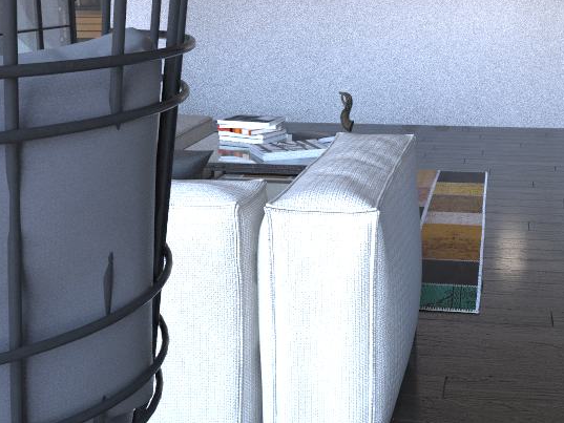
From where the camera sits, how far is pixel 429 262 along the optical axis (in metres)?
3.77

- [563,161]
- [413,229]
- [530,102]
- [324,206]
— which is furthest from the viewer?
[530,102]

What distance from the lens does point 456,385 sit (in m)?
2.68

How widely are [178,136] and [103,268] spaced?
157 inches

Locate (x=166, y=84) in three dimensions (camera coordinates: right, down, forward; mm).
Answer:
(-126, -139, 1022)

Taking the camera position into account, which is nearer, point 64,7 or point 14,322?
point 14,322

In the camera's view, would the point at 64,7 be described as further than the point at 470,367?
Yes

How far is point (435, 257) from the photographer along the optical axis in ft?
12.6

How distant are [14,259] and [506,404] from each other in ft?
6.42

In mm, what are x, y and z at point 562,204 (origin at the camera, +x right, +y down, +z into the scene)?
(1430, -37, 4701)

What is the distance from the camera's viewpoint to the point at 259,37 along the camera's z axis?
731 centimetres

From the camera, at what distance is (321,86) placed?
7298mm

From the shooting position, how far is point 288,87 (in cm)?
736

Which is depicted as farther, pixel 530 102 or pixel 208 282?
pixel 530 102

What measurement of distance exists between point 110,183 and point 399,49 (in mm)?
6371

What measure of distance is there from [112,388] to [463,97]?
6336mm

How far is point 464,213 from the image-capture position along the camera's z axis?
14.8 feet

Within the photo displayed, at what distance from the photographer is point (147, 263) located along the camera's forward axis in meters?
1.03

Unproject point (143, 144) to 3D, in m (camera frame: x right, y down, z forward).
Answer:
(-0.14, -0.07, 0.97)

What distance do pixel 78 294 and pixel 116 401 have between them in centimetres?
13

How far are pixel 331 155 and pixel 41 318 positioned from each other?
1797mm

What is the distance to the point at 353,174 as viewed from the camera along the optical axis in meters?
2.38

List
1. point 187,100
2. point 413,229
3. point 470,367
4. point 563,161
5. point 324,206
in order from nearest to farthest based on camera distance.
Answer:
1. point 324,206
2. point 413,229
3. point 470,367
4. point 563,161
5. point 187,100
